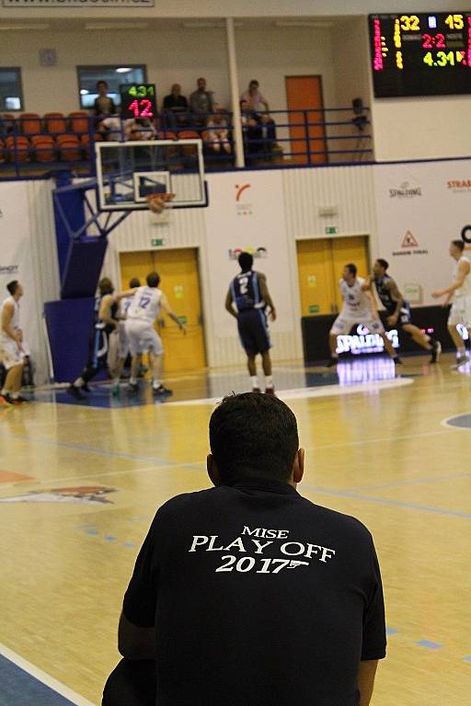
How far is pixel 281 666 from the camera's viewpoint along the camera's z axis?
2289mm

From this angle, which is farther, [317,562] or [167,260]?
[167,260]

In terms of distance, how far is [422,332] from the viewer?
22.6 m

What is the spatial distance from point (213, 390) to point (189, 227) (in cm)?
763

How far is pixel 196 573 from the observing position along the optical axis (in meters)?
2.42

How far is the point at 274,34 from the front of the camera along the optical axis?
27.8m

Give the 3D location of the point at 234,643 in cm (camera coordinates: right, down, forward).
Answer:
(0, 56, 232)

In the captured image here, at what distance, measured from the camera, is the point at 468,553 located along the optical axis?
5.76m

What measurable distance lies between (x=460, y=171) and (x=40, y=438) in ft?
54.6

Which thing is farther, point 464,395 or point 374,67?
point 374,67

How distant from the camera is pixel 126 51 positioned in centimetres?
2659

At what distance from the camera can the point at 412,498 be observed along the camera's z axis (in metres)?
7.37

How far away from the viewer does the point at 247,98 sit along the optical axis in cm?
2688

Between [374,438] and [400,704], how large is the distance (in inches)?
264

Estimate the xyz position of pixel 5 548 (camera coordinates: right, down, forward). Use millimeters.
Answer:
(-1308, 1114, 6816)

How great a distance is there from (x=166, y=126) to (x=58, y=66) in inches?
110

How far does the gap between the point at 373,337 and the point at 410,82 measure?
6256mm

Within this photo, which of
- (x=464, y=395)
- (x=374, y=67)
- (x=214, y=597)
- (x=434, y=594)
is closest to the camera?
(x=214, y=597)

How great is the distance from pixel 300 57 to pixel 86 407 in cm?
1406

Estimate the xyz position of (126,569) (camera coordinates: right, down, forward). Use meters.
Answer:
(-0.54, 1.08, 5.95)

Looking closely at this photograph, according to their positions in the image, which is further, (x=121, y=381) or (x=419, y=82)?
(x=419, y=82)

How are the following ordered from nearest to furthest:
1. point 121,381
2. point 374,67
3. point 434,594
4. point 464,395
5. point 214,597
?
point 214,597
point 434,594
point 464,395
point 121,381
point 374,67

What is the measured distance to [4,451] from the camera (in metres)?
12.0
